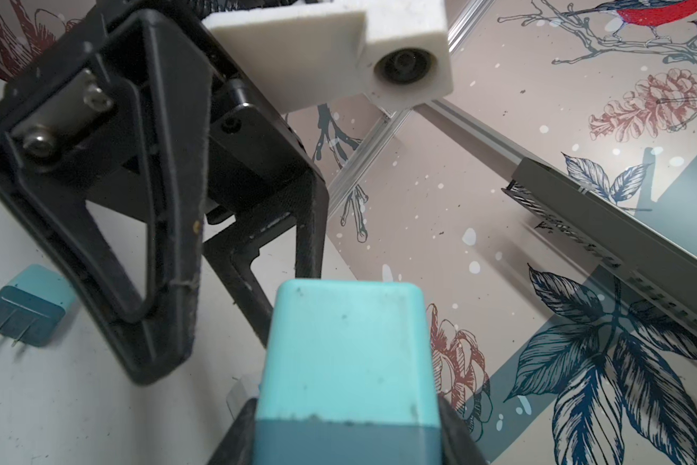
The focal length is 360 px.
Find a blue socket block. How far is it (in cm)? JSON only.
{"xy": [346, 446], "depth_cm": 7.4}
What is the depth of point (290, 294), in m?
0.094
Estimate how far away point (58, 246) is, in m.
0.092
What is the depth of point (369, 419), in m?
0.077
